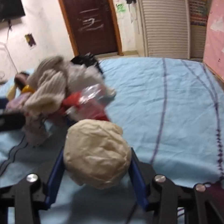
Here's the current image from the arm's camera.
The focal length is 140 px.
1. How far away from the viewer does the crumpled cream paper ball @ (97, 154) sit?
96 millimetres.
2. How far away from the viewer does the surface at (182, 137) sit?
145 millimetres.
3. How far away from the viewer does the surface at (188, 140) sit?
141 millimetres.
